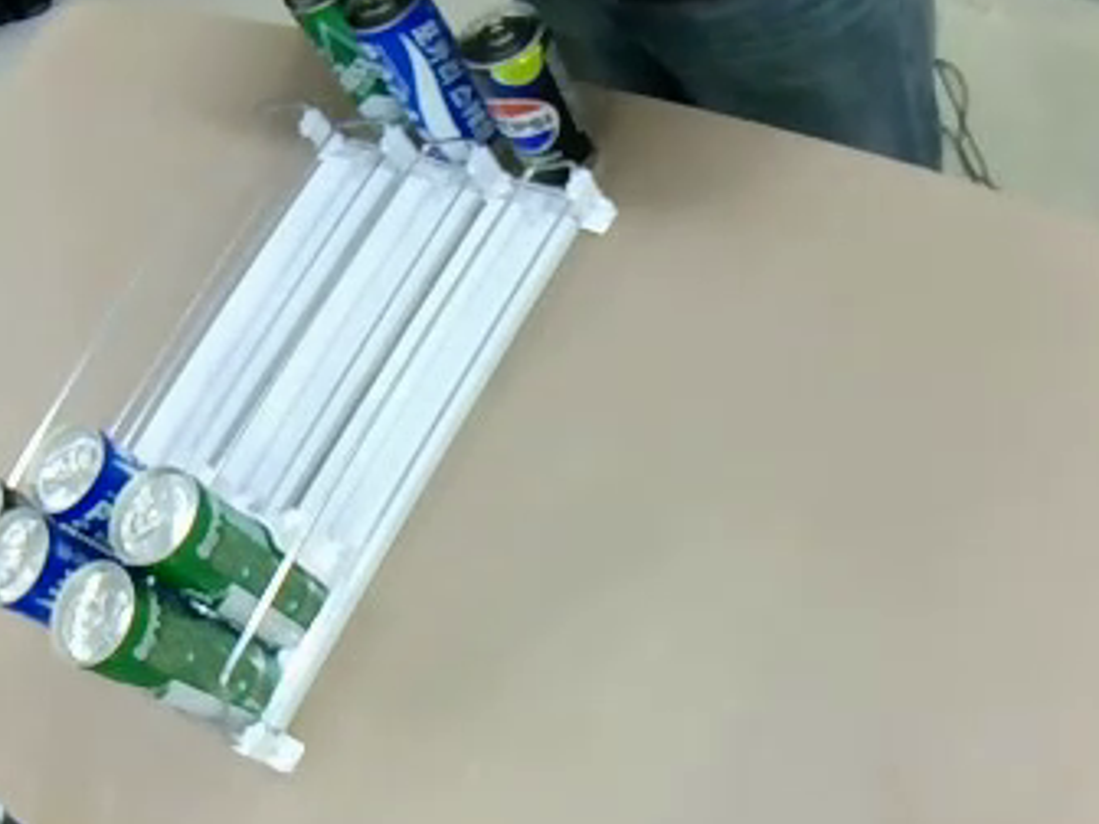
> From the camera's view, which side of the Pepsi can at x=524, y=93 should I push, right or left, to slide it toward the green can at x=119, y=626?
right
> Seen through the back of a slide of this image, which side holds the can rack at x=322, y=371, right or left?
right
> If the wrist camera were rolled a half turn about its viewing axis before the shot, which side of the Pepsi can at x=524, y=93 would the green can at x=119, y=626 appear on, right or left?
right
